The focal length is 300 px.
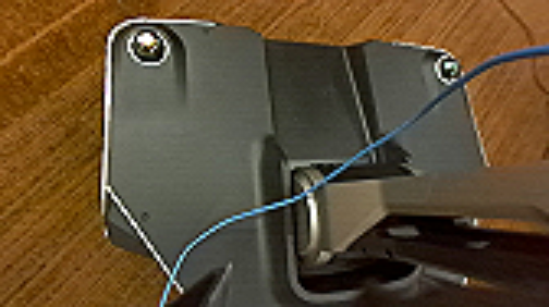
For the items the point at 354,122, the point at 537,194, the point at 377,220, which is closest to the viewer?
the point at 537,194

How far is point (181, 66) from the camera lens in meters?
0.428

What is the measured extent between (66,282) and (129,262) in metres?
0.116

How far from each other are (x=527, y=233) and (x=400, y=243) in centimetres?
9.9

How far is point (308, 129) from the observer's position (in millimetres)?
504

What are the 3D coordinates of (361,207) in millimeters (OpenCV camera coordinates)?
(89, 55, 305)

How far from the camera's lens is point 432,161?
534mm

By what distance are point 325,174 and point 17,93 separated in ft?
2.153

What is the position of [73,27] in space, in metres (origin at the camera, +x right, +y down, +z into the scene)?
(-0.446, -0.281, 0.658)

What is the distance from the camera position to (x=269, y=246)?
37.8 cm

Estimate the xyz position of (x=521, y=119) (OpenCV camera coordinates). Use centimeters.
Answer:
(88.0, -12.3, 105.4)

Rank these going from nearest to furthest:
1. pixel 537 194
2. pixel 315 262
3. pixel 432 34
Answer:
pixel 537 194, pixel 315 262, pixel 432 34

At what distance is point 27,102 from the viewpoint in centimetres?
61.4

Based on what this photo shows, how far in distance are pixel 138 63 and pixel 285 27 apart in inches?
20.37

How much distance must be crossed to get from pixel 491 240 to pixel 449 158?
360 mm

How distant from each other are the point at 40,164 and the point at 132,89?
37.0 centimetres

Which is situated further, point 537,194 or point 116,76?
point 116,76

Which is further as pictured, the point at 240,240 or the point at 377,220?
the point at 240,240

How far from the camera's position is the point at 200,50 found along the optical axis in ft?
1.461

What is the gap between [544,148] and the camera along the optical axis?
107.1 cm

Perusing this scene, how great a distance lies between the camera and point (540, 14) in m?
1.169

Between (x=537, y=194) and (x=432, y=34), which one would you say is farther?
(x=432, y=34)

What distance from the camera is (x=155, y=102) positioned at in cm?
40.5
